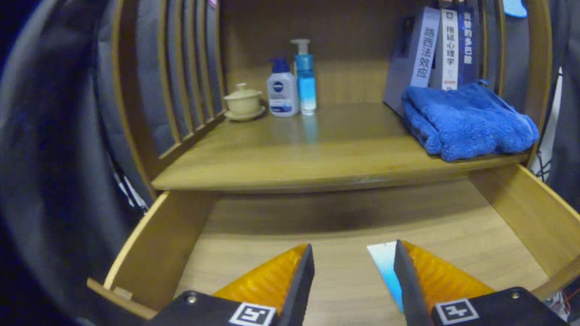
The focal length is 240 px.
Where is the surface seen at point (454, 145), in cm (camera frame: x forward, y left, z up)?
(22.8, -18.3, 2.1)

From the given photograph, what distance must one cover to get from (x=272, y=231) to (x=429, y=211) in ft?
0.822

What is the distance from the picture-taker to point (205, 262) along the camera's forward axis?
31.9 cm

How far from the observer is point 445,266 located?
93 mm

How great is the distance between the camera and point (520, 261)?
0.623 ft

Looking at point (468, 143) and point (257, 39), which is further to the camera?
point (257, 39)

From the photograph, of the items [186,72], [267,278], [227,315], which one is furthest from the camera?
[186,72]

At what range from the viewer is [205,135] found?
1.489ft

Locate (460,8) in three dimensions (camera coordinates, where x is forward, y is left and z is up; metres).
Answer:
(0.273, -0.284, 0.331)

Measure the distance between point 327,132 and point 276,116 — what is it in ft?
0.556

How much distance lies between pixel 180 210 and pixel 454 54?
1.781 ft

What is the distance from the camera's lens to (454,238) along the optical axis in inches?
10.72

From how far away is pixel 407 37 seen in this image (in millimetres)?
384

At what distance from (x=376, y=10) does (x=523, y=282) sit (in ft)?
2.184

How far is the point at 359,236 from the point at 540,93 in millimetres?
352

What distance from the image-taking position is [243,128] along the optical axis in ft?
1.516

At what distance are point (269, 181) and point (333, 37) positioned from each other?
0.423 meters

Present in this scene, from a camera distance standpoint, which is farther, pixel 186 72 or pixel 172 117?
pixel 186 72

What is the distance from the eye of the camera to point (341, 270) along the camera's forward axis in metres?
0.277

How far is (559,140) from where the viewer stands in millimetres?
525

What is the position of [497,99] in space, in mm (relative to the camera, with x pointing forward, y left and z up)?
(258, -307, 112)

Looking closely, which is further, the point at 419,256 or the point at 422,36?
the point at 422,36

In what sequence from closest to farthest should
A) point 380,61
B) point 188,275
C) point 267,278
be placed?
1. point 267,278
2. point 188,275
3. point 380,61
